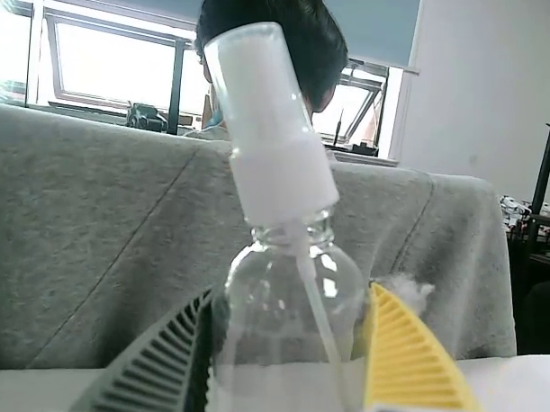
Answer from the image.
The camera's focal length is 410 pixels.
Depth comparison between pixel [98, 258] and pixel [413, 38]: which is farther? pixel [413, 38]
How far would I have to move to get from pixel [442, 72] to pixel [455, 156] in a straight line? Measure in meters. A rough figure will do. 0.6 m
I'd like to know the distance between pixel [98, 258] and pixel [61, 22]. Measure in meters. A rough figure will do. 2.6 m
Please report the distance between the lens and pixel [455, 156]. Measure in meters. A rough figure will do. 3.1 m
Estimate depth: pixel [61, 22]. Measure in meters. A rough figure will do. 2.4 m
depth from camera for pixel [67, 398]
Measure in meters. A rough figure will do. 0.3 m
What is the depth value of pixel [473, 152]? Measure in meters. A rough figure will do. 3.1 m
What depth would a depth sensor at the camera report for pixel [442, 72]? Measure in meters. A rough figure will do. 3.0 m
